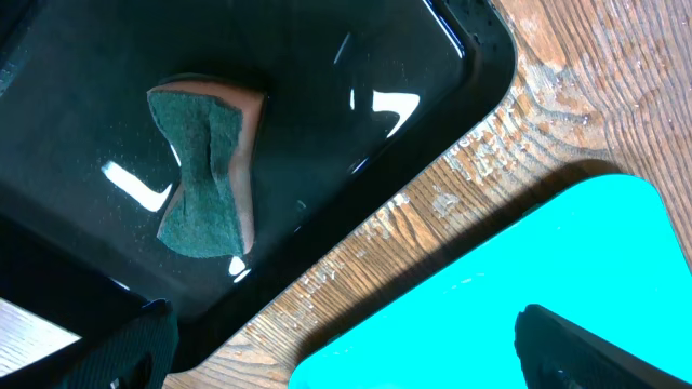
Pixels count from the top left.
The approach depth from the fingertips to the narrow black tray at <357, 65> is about 12.8 centimeters.
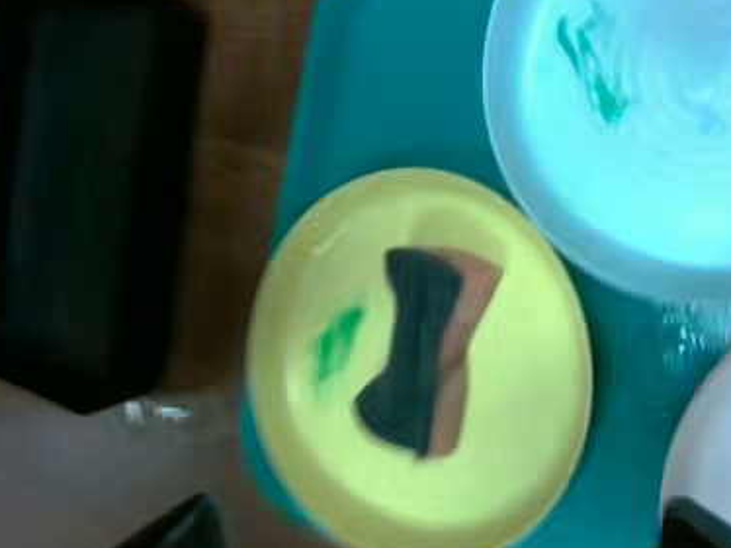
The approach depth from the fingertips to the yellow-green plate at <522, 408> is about 17.3 centimeters.
